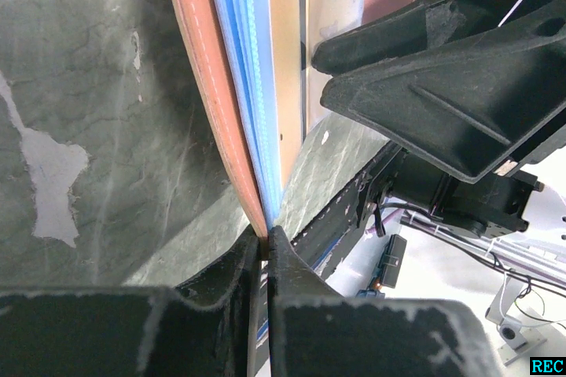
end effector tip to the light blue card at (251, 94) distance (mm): 69
